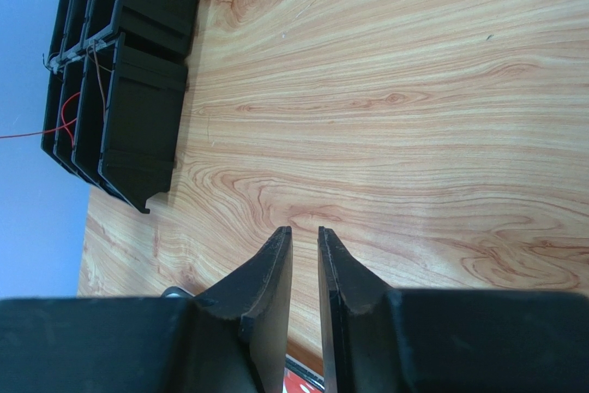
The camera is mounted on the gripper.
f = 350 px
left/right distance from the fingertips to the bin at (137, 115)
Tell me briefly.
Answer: 175 mm left to line up with the bin at (137, 115).
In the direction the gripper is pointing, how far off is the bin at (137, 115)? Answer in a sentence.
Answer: I'd say 214 mm.
